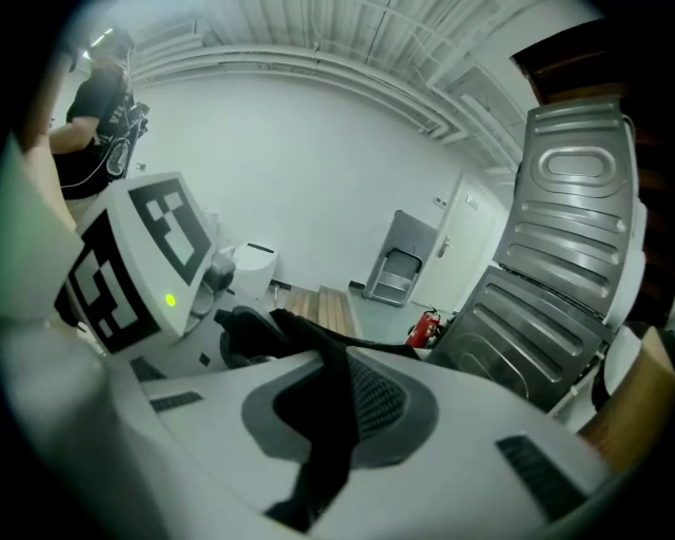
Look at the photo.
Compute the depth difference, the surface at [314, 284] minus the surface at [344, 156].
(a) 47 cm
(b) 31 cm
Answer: a
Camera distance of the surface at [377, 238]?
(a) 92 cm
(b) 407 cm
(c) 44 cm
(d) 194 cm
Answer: d
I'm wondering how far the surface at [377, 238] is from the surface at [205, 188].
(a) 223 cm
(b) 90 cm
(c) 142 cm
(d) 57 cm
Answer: a
